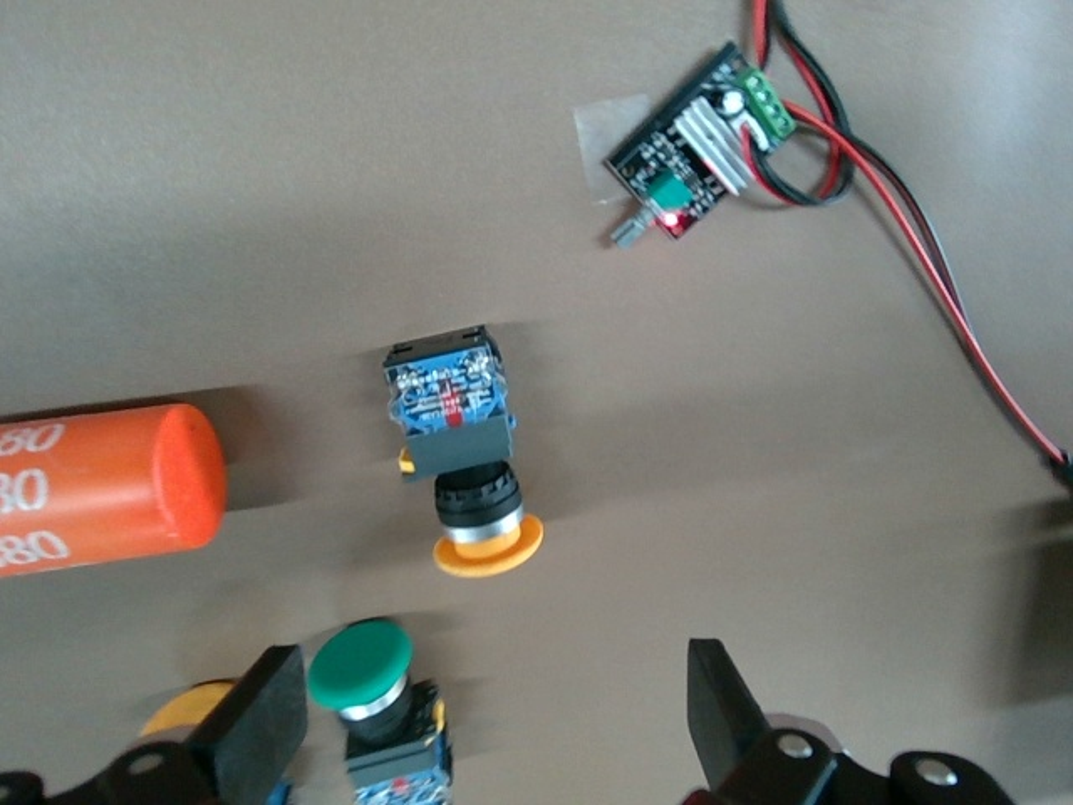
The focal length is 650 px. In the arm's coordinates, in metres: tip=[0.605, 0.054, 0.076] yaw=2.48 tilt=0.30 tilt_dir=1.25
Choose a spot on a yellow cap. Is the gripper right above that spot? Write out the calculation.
Yellow cap: at (471, 560)
Where the gripper would land: (493, 537)
Gap right in the picture ≈ -0.007 m
Gap up in the picture ≈ -0.009 m
Picture right, in the arm's axes = (cos(yaw), sin(yaw)) = (cos(2.48), sin(2.48)) = (-0.789, 0.614)
Picture up, in the arm's axes = (-sin(yaw), cos(yaw)) = (-0.614, -0.789)
Move = gap right × picture right + gap up × picture up = -0.007 × (-0.789, 0.614) + (-0.009) × (-0.614, -0.789) = (0.011, 0.003) m
Target = tip + move = (0.605, 0.054) + (0.011, 0.003) = (0.616, 0.057) m
Distance to move = √(0.011² + 0.003²) = 0.011 m
Lined up (within 0.02 m)? 0.011 < 0.02, so yes
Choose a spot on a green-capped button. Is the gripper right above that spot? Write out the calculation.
Green-capped button: at (362, 661)
Where the gripper would land: (493, 537)
Gap right in the picture ≈ -0.050 m
Gap up in the picture ≈ -0.055 m
Picture right, in the arm's axes = (cos(yaw), sin(yaw)) = (cos(2.48), sin(2.48)) = (-0.789, 0.614)
Picture up, in the arm's axes = (-sin(yaw), cos(yaw)) = (-0.614, -0.789)
Move = gap right × picture right + gap up × picture up = -0.050 × (-0.789, 0.614) + (-0.055) × (-0.614, -0.789) = (0.073, 0.013) m
Target = tip + move = (0.605, 0.054) + (0.073, 0.013) = (0.678, 0.067) m
Distance to move = √(0.073² + 0.013²) = 0.074 m
Lined up (within 0.02 m)? 0.074 ≥ 0.02, so no
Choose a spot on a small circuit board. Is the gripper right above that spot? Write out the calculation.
Small circuit board: at (679, 163)
Where the gripper would land: (493, 537)
Gap right in the picture ≈ 0.064 m
Gap up in the picture ≈ 0.115 m
Picture right, in the arm's axes = (cos(yaw), sin(yaw)) = (cos(2.48), sin(2.48)) = (-0.789, 0.614)
Picture up, in the arm's axes = (-sin(yaw), cos(yaw)) = (-0.614, -0.789)
Move = gap right × picture right + gap up × picture up = 0.064 × (-0.789, 0.614) + 0.115 × (-0.614, -0.789) = (-0.121, -0.051) m
Target = tip + move = (0.605, 0.054) + (-0.121, -0.051) = (0.484, 0.003) m
Distance to move = √((-0.121)² + (-0.051)²) = 0.131 m
Lined up (within 0.02 m)? 0.131 ≥ 0.02, so no
